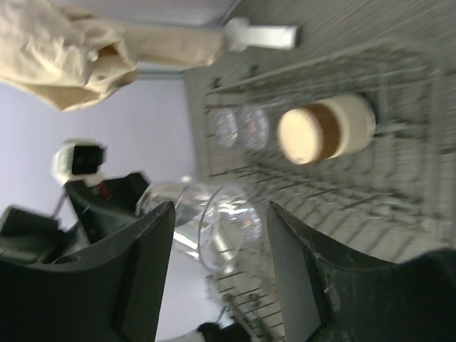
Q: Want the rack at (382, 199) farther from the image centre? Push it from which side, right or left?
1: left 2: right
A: 1
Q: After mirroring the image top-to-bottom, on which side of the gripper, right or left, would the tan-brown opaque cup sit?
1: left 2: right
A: 2
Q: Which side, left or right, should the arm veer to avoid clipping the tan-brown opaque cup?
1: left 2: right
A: 1
